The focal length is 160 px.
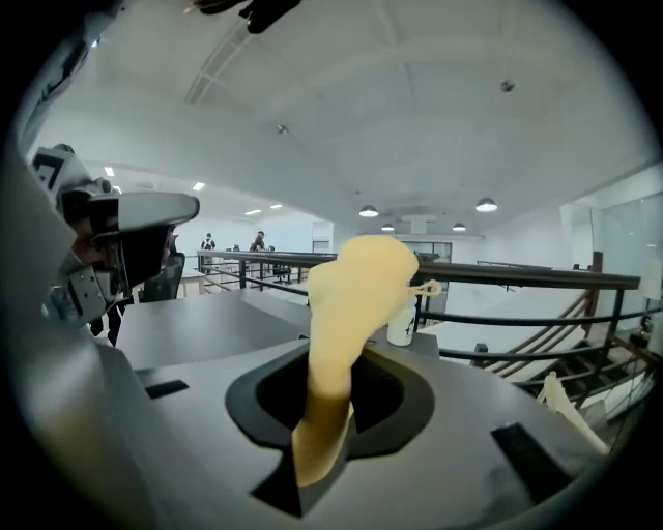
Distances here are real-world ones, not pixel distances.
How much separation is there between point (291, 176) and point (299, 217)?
2828 mm

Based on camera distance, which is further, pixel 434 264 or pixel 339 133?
pixel 339 133

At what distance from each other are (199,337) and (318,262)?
65.0 cm

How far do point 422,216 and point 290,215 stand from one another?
528.6 cm

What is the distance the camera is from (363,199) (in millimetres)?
5436

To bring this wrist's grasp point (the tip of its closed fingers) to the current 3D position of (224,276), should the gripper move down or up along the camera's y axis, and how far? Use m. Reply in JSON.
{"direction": "down", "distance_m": 0.251}

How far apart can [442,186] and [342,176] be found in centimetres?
302.4

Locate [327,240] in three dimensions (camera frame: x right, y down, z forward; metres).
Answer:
(-0.222, -0.845, 5.922)

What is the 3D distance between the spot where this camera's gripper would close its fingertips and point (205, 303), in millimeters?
900

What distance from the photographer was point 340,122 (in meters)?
2.38

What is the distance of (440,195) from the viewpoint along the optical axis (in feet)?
14.07

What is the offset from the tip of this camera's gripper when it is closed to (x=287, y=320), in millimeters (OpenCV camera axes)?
(-194, 198, 537)

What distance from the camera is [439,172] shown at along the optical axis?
3.29 meters

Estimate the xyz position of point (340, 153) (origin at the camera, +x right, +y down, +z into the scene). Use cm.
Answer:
(15.7, -260.5, 329.4)

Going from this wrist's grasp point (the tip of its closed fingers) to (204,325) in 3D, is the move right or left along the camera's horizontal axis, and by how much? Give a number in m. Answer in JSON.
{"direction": "left", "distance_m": 0.499}

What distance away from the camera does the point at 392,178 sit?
4012mm

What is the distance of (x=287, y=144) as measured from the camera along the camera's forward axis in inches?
113.49

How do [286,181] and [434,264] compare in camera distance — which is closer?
[434,264]

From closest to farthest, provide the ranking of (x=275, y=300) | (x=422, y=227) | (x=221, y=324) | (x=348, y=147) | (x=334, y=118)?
(x=221, y=324)
(x=275, y=300)
(x=334, y=118)
(x=348, y=147)
(x=422, y=227)

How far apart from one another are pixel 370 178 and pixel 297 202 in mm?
2202

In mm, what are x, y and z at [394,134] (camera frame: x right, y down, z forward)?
(1207, -2577, 2493)

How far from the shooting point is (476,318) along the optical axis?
0.54 metres

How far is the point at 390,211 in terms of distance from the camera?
609.5 cm

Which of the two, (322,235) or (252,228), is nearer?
(322,235)

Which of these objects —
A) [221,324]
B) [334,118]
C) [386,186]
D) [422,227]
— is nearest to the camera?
[221,324]

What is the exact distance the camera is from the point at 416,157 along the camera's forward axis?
9.884ft

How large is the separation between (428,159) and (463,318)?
3973 mm
